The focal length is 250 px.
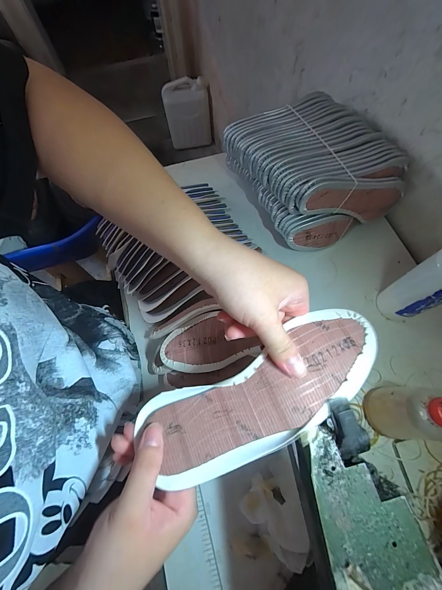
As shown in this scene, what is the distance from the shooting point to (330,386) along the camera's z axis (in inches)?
7.79

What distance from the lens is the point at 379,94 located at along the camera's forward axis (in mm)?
410

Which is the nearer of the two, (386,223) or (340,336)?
(340,336)

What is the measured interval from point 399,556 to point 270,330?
16.9 cm

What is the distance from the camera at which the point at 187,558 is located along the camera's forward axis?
1.003ft

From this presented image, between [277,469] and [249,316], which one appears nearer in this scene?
[249,316]

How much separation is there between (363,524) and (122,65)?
7.194 ft

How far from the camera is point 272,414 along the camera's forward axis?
197 mm

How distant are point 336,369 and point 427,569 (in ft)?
0.431

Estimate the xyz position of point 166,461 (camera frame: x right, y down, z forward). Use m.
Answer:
(-0.046, 0.139, 0.205)

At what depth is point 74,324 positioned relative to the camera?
0.956 ft

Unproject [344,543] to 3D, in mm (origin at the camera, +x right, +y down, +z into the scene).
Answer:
(84, 168, 168)

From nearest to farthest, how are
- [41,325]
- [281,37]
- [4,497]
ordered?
[4,497]
[41,325]
[281,37]

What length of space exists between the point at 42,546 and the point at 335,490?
22.5cm

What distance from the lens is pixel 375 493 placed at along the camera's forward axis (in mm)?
177

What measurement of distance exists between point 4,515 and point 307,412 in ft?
0.689

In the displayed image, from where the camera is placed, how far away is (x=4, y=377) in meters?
0.168

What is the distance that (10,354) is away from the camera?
0.174m

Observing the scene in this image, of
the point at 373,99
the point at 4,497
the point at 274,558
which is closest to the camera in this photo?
the point at 4,497

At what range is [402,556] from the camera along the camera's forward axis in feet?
0.537

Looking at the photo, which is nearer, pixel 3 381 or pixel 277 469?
pixel 3 381

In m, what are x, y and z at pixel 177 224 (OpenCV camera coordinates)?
(-0.034, -0.054, 0.190)

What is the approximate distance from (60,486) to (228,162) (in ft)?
1.806
